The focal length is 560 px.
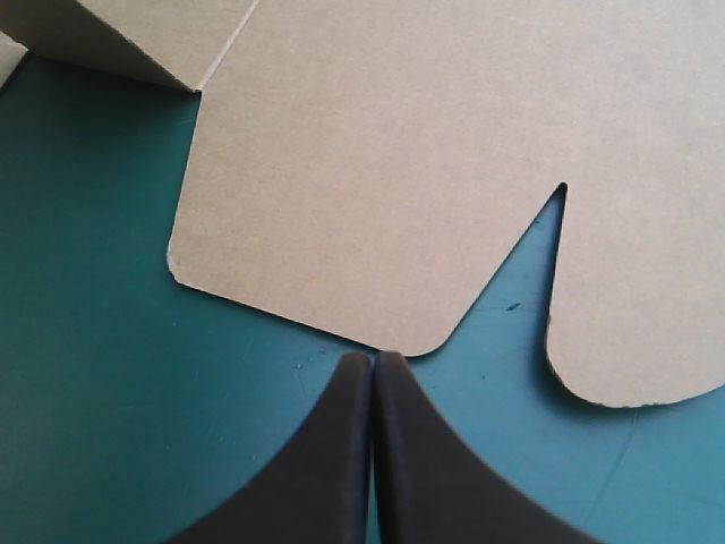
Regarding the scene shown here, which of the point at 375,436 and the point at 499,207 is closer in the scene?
the point at 375,436

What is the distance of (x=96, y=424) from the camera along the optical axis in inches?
8.30

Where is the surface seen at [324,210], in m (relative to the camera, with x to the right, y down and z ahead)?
(-0.015, -0.015, 0.234)

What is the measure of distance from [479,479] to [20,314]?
22.0 cm

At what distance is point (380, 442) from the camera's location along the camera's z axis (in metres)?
0.095

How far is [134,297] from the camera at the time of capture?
0.769ft

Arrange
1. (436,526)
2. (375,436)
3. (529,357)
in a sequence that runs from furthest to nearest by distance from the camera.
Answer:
(529,357), (375,436), (436,526)

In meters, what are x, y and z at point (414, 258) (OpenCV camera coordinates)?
(0.021, 0.005, 0.219)

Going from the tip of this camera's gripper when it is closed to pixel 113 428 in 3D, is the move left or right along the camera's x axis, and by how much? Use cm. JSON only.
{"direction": "left", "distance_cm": 9.3}

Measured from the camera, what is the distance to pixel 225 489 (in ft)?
0.656

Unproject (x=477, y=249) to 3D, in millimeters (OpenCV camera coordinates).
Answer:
(45, 2, 217)

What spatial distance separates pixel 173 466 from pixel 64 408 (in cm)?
5.0

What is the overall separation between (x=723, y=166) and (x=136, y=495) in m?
0.248

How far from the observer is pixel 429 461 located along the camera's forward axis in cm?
7.8

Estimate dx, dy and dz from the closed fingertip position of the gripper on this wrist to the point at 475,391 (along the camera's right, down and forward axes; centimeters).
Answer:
(3.9, 2.0, 7.8)

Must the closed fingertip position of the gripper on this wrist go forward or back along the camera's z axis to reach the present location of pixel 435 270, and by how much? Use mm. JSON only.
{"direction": "forward", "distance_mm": 94}

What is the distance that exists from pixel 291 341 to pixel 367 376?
0.403 ft

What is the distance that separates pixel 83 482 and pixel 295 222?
123 mm

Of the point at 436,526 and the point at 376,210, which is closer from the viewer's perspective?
the point at 436,526

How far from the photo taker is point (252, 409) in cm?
21.2

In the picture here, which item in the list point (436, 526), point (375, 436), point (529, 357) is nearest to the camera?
point (436, 526)

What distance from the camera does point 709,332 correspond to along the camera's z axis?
19.2 centimetres

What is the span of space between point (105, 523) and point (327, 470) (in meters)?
0.161

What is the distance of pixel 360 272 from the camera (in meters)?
0.221

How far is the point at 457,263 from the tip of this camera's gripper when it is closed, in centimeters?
10.4

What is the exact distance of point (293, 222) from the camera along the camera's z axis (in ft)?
0.769

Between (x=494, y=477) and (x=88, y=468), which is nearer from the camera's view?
(x=494, y=477)
